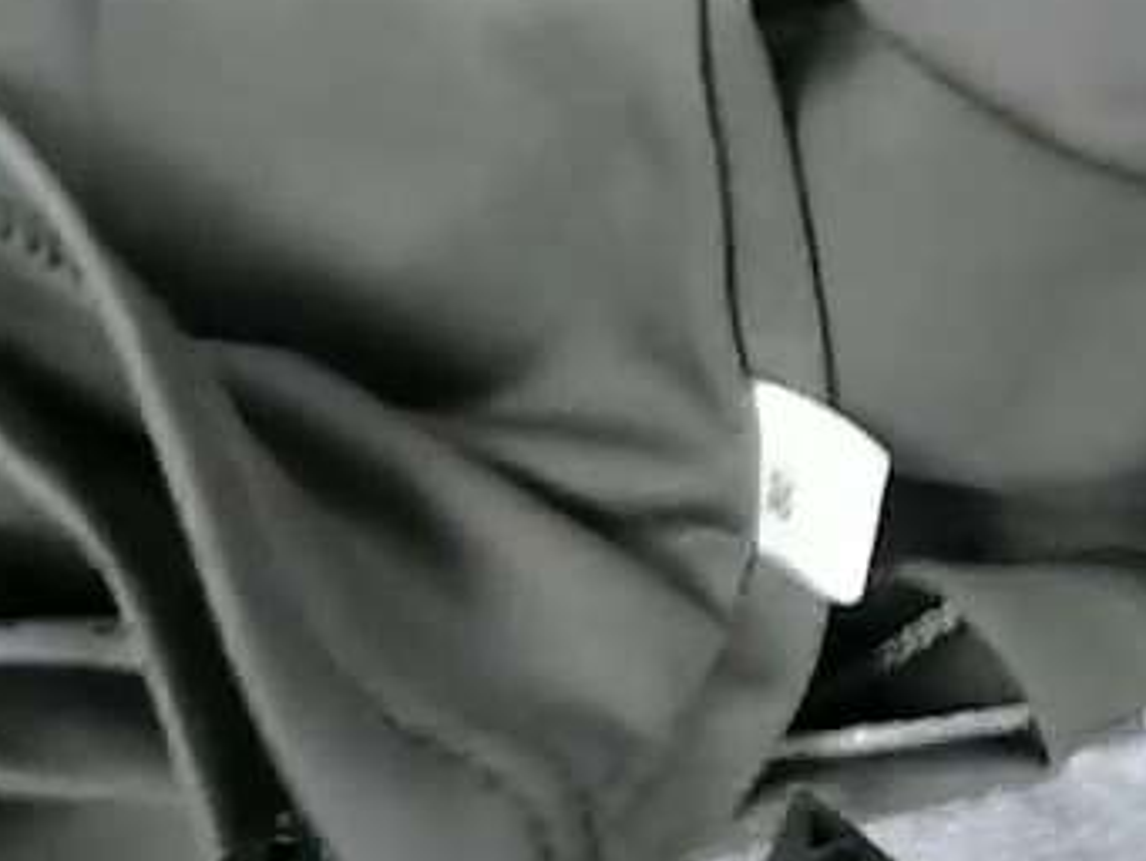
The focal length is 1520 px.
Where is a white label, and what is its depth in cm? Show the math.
Pixel: (818, 492)
Opposite edges: (757, 492), (885, 492)
Apparent size = 885 - 757 = 128 px
Real size: about 1.3 cm
Distance from the camera = focal length * real size / apparent size = 1520 * 1.3 / 128 = 15.4 cm
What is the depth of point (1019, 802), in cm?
18.4
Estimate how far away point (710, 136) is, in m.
0.15
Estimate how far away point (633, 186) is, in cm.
15.5
